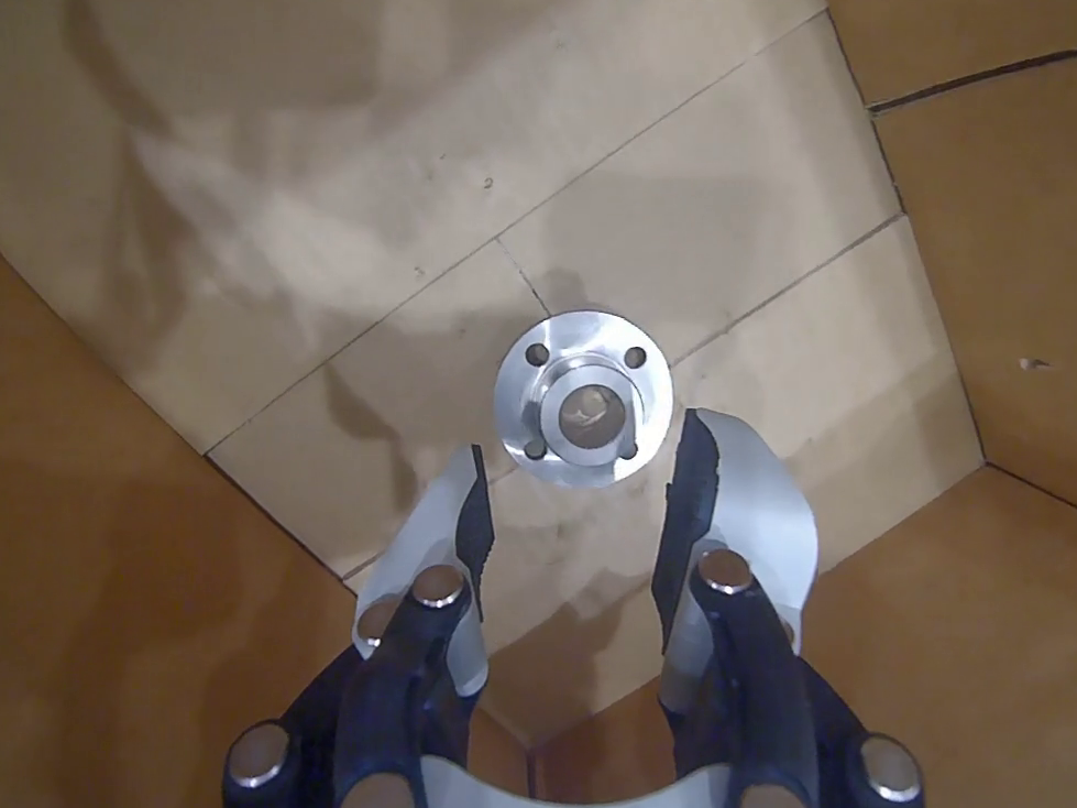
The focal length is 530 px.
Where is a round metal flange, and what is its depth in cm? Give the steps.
Position in the image: (581, 399)
Edge pixels: (494, 399), (672, 399)
Apparent size = 672 - 494 = 178 px
True size: about 5.9 cm
Depth = focal length * true size / apparent size = 530 * 5.9 / 178 = 17.6 cm
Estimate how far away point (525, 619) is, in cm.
21.0
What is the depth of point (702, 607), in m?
0.08
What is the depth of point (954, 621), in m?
0.18
